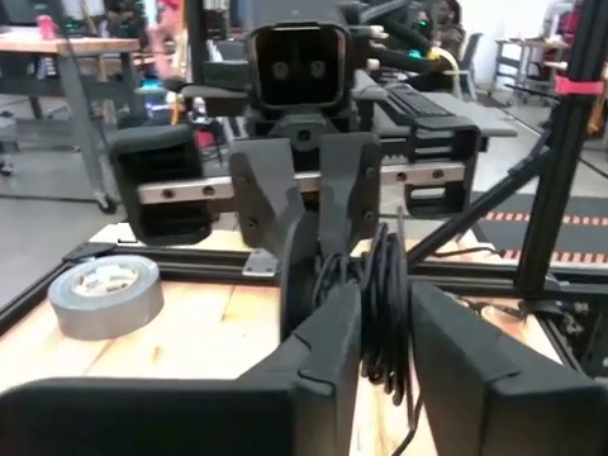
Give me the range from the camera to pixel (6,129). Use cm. 291.3
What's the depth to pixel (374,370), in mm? 103
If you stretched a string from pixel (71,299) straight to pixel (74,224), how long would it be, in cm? 221.3
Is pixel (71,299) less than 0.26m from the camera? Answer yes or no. no
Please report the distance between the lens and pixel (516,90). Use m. 5.157
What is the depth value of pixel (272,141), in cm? 19.8
